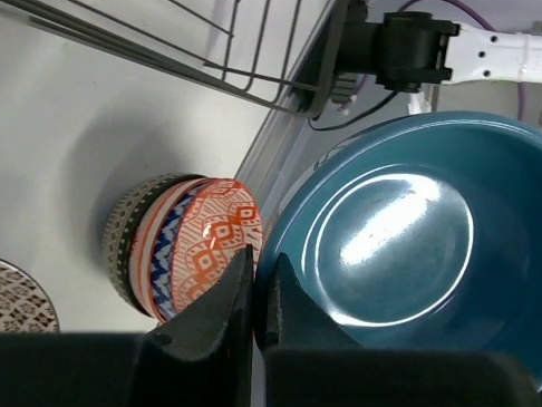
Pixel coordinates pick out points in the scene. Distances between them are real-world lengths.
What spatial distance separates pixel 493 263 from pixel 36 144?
270 millimetres

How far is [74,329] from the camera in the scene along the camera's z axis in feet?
1.103

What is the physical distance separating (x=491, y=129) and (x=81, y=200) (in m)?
0.278

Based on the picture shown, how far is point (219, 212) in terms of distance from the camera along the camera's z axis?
308 mm

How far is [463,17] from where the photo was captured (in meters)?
0.784

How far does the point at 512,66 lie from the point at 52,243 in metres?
0.472

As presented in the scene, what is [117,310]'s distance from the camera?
36.9cm

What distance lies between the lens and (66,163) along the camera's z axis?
0.301 metres

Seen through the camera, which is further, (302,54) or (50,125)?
(302,54)

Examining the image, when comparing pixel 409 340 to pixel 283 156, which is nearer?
pixel 409 340

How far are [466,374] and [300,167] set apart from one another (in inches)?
21.59

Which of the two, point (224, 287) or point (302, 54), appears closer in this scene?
point (224, 287)

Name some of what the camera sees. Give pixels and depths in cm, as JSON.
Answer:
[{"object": "blue bowl", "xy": [452, 241], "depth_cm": 17.3}]

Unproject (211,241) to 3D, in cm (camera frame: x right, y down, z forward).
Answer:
(-4.0, 2.6, 29.8)

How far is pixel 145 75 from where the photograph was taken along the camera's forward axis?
1.113 ft

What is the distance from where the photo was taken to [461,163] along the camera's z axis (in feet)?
0.509

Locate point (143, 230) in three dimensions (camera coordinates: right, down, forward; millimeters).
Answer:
(-82, 17, 284)

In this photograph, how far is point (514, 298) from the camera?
16.6 cm
